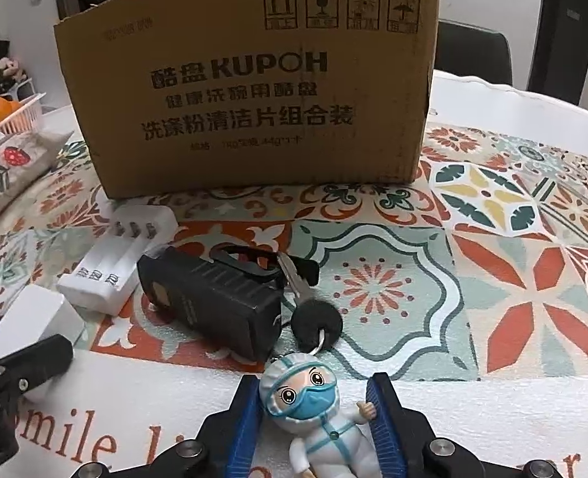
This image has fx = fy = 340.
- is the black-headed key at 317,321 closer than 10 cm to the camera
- No.
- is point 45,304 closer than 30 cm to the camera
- Yes.
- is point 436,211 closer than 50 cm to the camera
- Yes.
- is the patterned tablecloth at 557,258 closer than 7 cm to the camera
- No.
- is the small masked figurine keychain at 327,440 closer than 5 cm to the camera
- No.
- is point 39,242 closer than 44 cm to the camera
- Yes.
